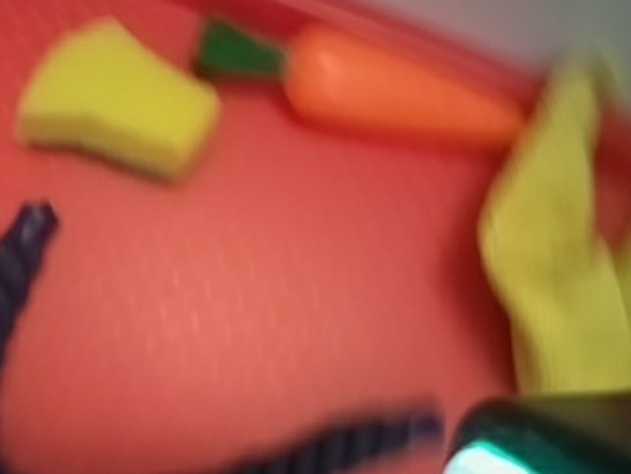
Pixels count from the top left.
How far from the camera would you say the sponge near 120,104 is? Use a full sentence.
Relative to the camera, the sponge near 120,104 sits at a depth of 0.216 metres.

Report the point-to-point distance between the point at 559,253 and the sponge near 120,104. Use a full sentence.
The segment joining the point at 559,253 and the sponge near 120,104 has a length of 0.157 metres.

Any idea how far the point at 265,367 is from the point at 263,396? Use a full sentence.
In the real scene, the point at 265,367 and the point at 263,396 are separated by 0.010 metres, point to point.

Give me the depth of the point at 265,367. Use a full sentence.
The camera is separated from the point at 265,367 by 0.223 metres.

